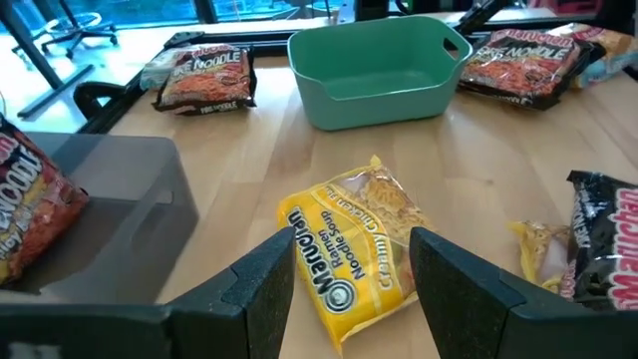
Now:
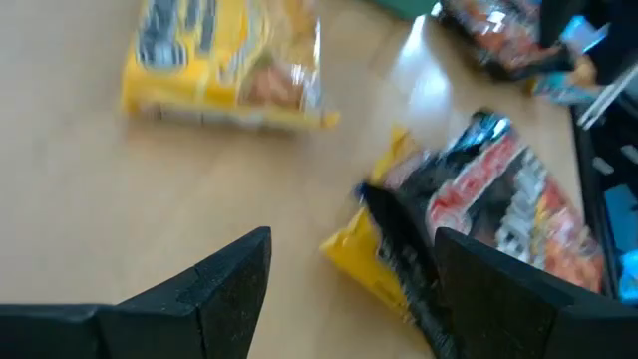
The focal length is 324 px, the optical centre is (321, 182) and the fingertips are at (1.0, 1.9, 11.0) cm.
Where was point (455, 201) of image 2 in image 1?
[633, 288]
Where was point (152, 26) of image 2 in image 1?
[319, 280]
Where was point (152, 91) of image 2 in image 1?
[352, 328]
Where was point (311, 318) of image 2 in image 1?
out of view
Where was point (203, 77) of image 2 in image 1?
[373, 293]
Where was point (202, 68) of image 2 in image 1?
[367, 286]
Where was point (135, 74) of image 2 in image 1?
[335, 322]
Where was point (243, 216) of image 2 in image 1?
out of view
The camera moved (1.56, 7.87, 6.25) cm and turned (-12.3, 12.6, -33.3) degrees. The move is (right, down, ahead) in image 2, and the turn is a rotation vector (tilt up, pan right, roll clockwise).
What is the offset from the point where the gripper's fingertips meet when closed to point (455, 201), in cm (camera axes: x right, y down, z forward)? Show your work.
In image 1: (633, 288)
Lens distortion: small
Corrected for the turn = (633, 288) rotated by (12.3, -12.6, 33.3) degrees = (439, 312)
Disparity in y = 312 - 201 = 111 px
Pixels from centre = 312 - 182 = 130 px
Depth = (focal length * move down - pixels from centre * move ahead) / disparity = (324 * 7.87 - 130 * 6.25) / 111 = (2549.88 - 812.5) / 111 = 1737.38 / 111 = 15.7 cm
Right of the camera = (x - centre x) * depth / focal length = (455 - 321) * 15.7 / 324 = 6.5 cm
Down from the camera = (y - centre y) * depth / focal length = (201 - 182) * 15.7 / 324 = 0.9 cm
Offset = (right, down, depth) - fingertips = (6.5, 0.9, 15.7) - (1.0, 1.9, 11.0) = (5.5, -1.0, 4.7) cm
Would the fingertips close on that exact spot? no
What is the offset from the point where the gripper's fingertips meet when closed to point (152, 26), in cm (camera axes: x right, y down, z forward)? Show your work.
In image 1: (319, 280)
Lens distortion: small
Corrected for the turn = (319, 280) rotated by (12.3, -12.6, 33.3) degrees = (217, 176)
Disparity in y = 176 - 26 = 150 px
Pixels from centre = 176 - 182 = -6 px
Depth = (focal length * move down - pixels from centre * move ahead) / disparity = (324 * 7.87 - (-6) * 6.25) / 150 = (2549.88 - (-37.5)) / 150 = 2587.38 / 150 = 17.2 cm
Right of the camera: about -9.1 cm
Down from the camera: about -8.5 cm
Offset = (right, down, depth) - fingertips = (-9.1, -8.5, 17.2) - (1.0, 1.9, 11.0) = (-10.1, -10.4, 6.2) cm
Would the fingertips close on that exact spot? no
